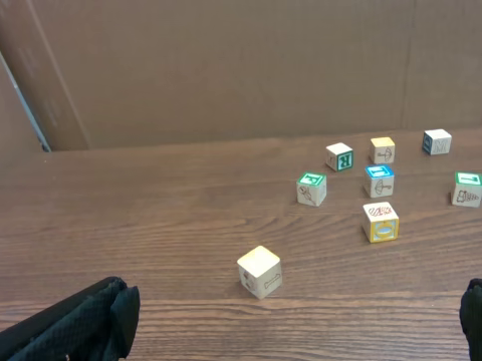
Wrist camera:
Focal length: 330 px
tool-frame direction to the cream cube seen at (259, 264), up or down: down
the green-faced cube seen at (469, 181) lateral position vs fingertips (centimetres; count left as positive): -21.5
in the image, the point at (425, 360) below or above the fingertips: below
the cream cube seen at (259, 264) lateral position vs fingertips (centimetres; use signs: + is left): +2.6
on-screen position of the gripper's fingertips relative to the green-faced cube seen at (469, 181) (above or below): below
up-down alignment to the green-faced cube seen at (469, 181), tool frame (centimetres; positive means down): +9.6
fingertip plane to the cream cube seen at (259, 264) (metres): 0.163
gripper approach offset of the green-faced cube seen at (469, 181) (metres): 0.276
